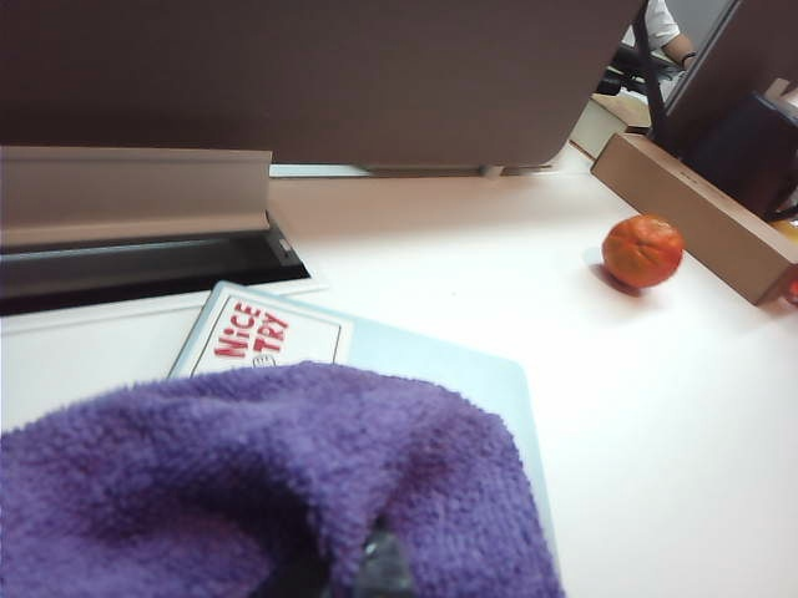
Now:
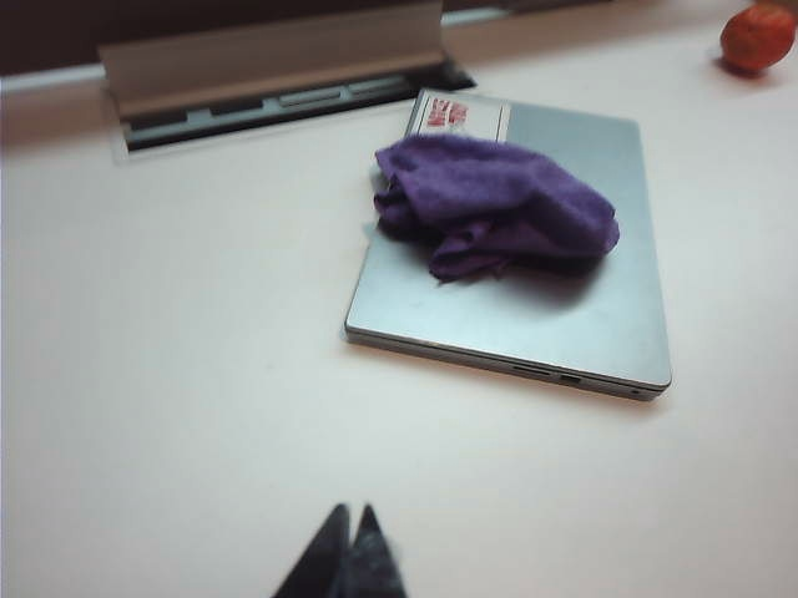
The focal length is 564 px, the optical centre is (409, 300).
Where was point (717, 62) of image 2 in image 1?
[597, 270]
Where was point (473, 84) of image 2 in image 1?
[303, 274]
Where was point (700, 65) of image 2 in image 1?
[579, 271]
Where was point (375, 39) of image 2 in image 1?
[161, 190]
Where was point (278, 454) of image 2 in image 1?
out of view
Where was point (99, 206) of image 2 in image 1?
out of view
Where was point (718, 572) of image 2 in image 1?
out of view
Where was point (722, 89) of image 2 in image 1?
[607, 307]
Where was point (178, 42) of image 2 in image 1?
out of view
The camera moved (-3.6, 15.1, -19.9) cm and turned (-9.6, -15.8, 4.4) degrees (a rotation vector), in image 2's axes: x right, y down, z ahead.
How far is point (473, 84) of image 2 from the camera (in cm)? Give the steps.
In image 1: (303, 274)
Lens distortion: small
Without the rotation = (303, 274) rotated by (9.6, 15.8, -4.4) degrees = (454, 181)
Parallax in y = 181 - 84 = 97 px
Pixels from centre = 181 - 300 = -119 px
Depth = (focal length * move down - pixels from centre * move ahead) / parallax = (564 * 15.1 - (-119) * (-19.9)) / 97 = (8516.4 - 2368.1) / 97 = 6148.3 / 97 = 63.4 cm
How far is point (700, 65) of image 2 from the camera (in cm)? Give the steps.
In image 1: (579, 271)
Lens distortion: small
Without the rotation = (579, 271) rotated by (9.6, 15.8, -4.4) degrees = (770, 141)
Parallax in y = 141 - 65 = 76 px
Pixels from centre = 141 - 300 = -159 px
Depth = (focal length * move down - pixels from centre * move ahead) / parallax = (564 * 15.1 - (-159) * (-19.9)) / 76 = (8516.4 - 3164.1) / 76 = 5352.3 / 76 = 70.4 cm
